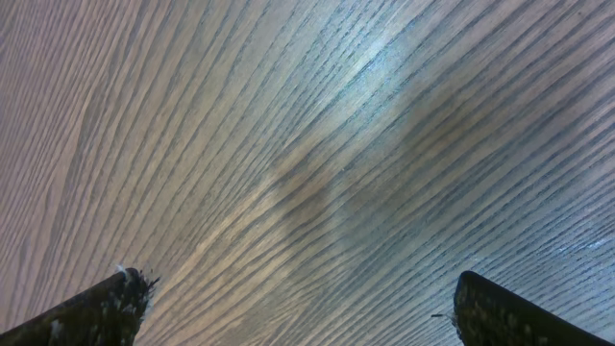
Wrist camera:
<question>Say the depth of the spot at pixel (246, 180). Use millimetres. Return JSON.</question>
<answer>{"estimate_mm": 179}</answer>
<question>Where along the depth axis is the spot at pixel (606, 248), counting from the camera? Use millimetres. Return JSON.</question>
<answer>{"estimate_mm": 128}</answer>
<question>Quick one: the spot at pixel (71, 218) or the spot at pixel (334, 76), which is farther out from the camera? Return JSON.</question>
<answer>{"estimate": "spot at pixel (71, 218)"}</answer>
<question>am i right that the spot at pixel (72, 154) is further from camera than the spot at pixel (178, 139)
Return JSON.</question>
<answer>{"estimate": true}</answer>
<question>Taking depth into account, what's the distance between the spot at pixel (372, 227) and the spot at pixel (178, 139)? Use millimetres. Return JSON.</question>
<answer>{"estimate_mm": 124}</answer>
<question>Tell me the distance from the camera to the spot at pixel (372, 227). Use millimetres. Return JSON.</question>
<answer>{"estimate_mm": 160}</answer>
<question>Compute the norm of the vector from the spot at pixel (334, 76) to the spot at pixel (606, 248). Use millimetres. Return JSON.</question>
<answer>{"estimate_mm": 137}</answer>
